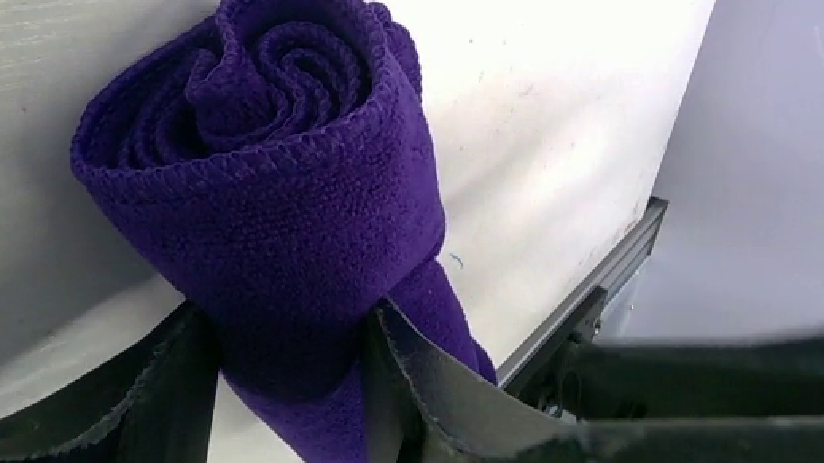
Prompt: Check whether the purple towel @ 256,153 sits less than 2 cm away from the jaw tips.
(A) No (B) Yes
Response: (A) No

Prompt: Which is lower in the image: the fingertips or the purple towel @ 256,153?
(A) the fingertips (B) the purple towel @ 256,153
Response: (A) the fingertips

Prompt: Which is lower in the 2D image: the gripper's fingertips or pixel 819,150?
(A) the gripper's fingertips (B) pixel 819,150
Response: (A) the gripper's fingertips

